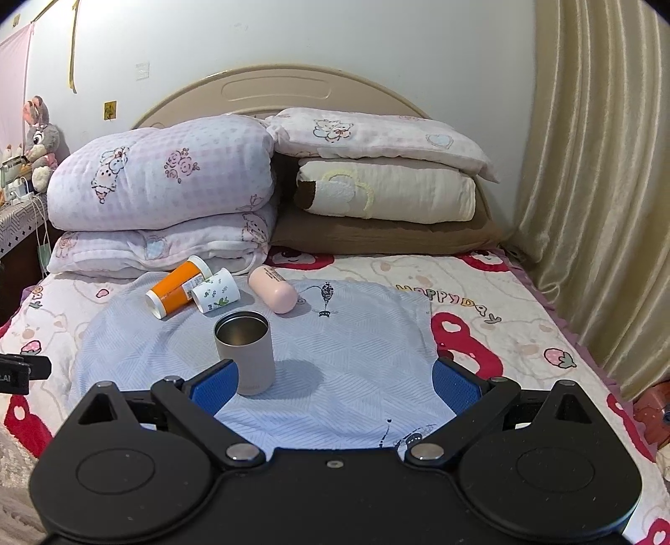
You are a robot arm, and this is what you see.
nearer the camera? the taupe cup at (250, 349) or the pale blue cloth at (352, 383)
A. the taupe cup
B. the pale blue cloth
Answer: A. the taupe cup
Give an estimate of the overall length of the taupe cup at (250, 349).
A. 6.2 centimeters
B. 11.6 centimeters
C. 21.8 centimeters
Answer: B. 11.6 centimeters
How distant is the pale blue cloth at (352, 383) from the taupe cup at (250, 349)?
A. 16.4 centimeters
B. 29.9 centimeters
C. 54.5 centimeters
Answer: A. 16.4 centimeters
